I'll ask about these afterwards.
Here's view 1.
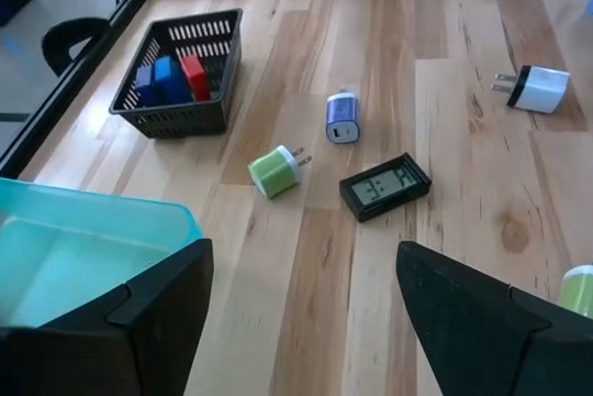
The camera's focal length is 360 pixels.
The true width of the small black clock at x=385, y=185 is 4 cm.
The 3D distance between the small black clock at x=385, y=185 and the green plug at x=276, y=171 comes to 9 cm.
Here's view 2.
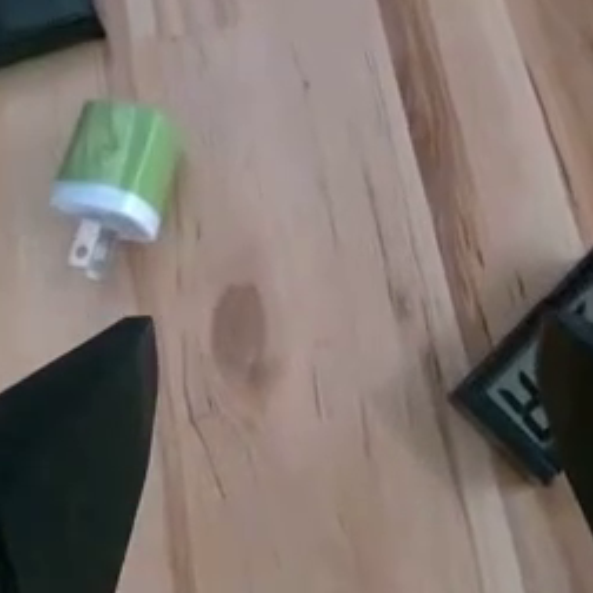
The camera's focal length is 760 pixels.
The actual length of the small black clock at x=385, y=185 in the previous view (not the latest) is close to 6 cm.
